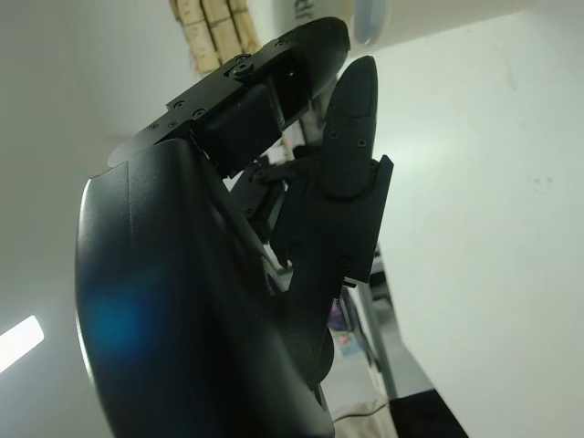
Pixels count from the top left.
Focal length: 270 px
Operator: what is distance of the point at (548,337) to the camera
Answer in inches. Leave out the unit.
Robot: 8.9
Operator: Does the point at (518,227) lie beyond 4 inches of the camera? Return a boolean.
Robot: True
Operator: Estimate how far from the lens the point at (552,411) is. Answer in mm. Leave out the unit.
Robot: 244
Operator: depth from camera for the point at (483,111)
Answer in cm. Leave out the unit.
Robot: 21.6
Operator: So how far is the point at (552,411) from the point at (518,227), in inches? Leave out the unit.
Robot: 7.5
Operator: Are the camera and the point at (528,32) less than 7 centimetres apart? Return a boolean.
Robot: False
